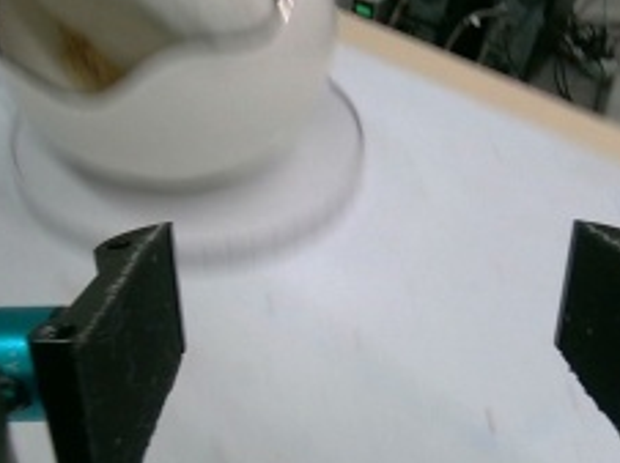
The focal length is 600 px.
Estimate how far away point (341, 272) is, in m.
0.25
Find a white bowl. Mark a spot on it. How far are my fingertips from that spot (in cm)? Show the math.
Where the fingertips would meet: at (369, 341), depth ≈ 11.2 cm
White bowl: at (204, 110), depth ≈ 20.3 cm
Forward = object depth - fingertip depth = 20.3 - 11.2 = 9.1 cm
Right of the fingertips ≈ -4.9 cm
Down from the fingertips ≈ -7.2 cm
Distance = √(forward² + right² + down²) = √(9.1² + (-4.9)² + (-7.2)²) = 12.6 cm
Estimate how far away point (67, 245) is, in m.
0.25
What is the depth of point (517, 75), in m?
1.53
